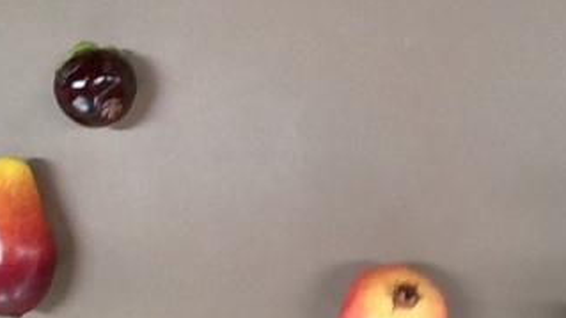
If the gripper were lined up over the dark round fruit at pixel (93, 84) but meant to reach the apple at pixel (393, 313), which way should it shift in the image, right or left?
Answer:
right
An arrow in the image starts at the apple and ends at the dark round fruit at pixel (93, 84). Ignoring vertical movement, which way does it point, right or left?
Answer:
left
